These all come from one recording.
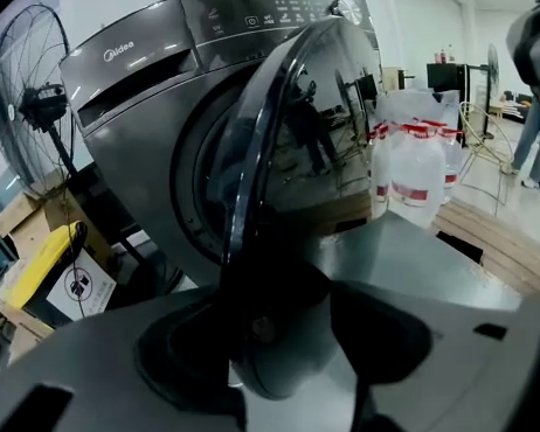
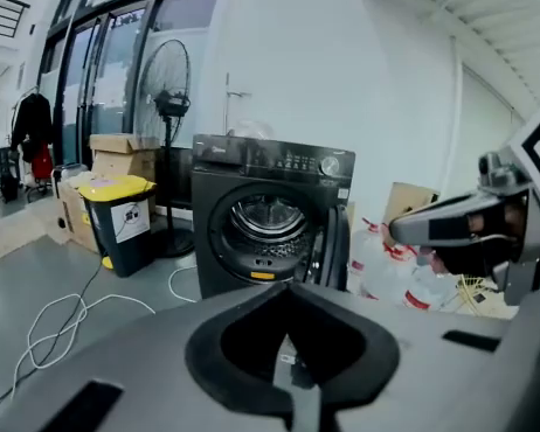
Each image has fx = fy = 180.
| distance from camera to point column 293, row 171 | 0.582 metres. |
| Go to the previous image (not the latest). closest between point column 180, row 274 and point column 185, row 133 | Point column 185, row 133. |
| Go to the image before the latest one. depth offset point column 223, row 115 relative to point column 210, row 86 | 0.033 metres. |
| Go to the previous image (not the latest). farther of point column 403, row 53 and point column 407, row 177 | Point column 403, row 53. |
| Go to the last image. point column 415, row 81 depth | 0.977 metres. |
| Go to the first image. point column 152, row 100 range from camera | 0.189 metres. |
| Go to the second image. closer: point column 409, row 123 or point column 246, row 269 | Point column 246, row 269. |
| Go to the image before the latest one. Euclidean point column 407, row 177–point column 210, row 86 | 0.855 metres. |
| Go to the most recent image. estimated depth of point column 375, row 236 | 1.091 metres. |
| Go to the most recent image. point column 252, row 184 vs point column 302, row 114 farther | Point column 302, row 114. |
